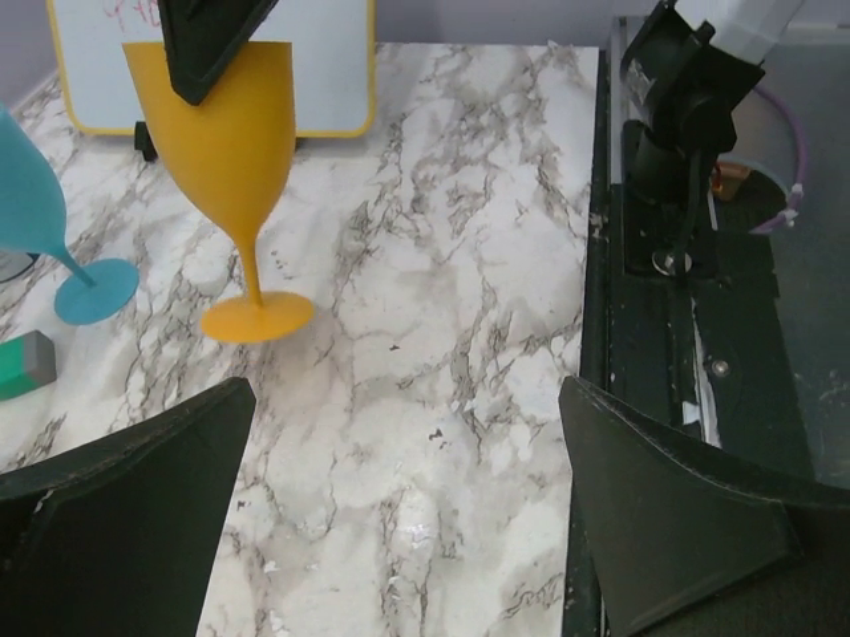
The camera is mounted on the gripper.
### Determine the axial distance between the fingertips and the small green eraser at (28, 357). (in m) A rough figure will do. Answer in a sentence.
The forward offset of the small green eraser at (28, 357) from the gripper's fingertips along the gripper's axis is 0.16 meters.

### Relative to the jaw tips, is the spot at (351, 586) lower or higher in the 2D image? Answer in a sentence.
In the 2D image, the spot at (351, 586) appears lower than the jaw tips.

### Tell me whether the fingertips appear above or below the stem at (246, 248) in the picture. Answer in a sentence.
In the picture, the fingertips are below the stem at (246, 248).

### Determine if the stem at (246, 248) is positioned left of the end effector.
Yes

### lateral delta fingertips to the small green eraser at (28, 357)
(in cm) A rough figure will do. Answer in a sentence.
Measured left/right from the fingertips, the small green eraser at (28, 357) sits 31 centimeters left.

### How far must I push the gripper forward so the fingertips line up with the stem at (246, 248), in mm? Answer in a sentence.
Measured along the approach axis, the fingertips are short of the stem at (246, 248) by 163 millimeters.

